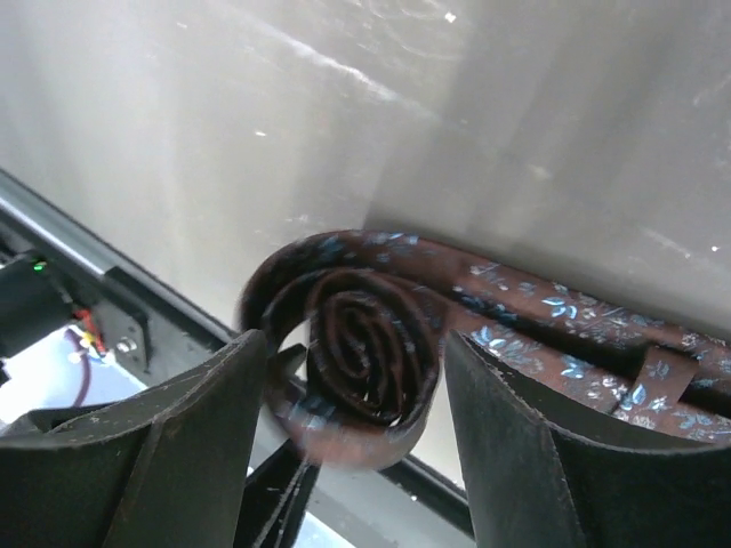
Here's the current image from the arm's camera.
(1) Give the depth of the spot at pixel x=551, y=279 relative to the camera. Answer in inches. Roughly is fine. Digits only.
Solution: 6
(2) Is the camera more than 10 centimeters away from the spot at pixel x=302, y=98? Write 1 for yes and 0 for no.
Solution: 1
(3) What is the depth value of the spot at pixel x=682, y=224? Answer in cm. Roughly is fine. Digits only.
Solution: 13
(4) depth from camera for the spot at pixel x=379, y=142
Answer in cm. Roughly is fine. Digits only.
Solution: 16
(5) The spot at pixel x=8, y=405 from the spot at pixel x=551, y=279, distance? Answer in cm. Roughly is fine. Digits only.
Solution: 59
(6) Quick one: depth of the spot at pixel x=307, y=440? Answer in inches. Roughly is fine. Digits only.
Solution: 7
